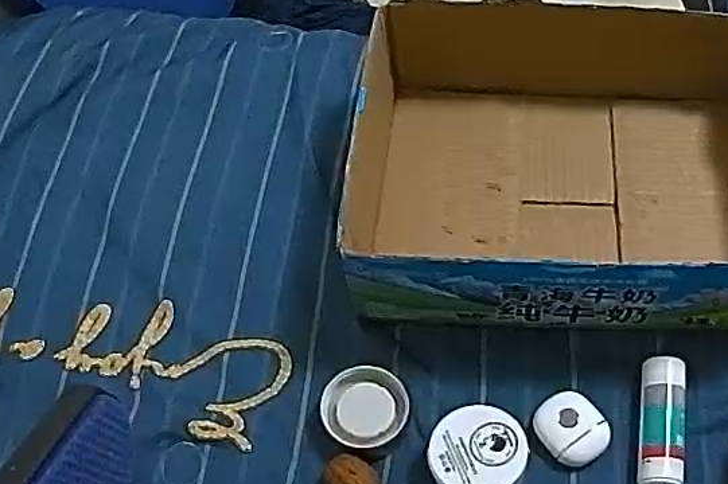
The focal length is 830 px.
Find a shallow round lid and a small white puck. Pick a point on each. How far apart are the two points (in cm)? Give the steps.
Shallow round lid: pixel (366, 406), depth ≈ 57.0 cm
Small white puck: pixel (572, 426), depth ≈ 55.9 cm
Offset in the image plane ≈ 14.7 cm
Depth offset = 57.0 - 55.9 = 1.1 cm
Total distance = √(offset in the image plane² + depth offset²) = √(14.7² + 1.1²) = 14.7 cm
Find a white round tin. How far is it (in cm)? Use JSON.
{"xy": [478, 453], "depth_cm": 53.5}
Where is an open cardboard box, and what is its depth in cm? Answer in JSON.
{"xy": [579, 301], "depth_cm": 58.0}
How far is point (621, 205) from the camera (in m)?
0.694
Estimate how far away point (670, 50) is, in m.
0.718
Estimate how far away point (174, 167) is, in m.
0.708
